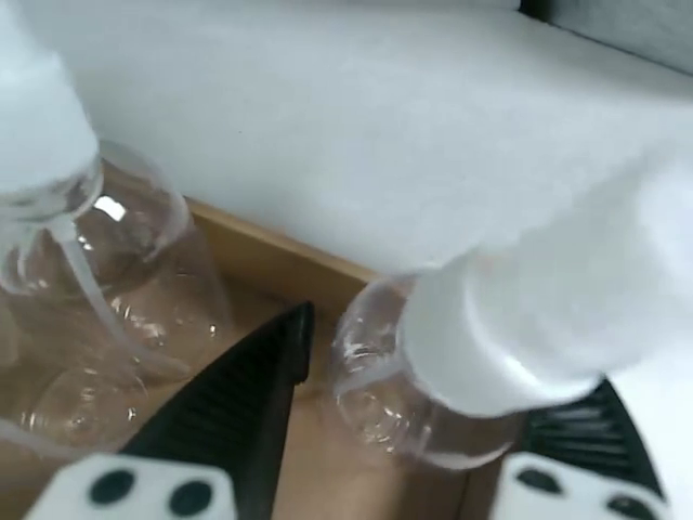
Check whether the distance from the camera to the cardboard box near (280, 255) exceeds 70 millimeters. Yes.
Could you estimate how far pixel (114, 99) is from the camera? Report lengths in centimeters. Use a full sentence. The depth of pixel (114, 99) is 22.7 centimeters.
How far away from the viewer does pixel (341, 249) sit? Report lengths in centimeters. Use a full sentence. From the viewpoint of this photo, pixel (341, 249) is 20.3 centimeters away.
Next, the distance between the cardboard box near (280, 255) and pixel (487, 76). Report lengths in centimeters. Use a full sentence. The vector from the cardboard box near (280, 255) to pixel (487, 76) has a length of 16.3 centimeters.
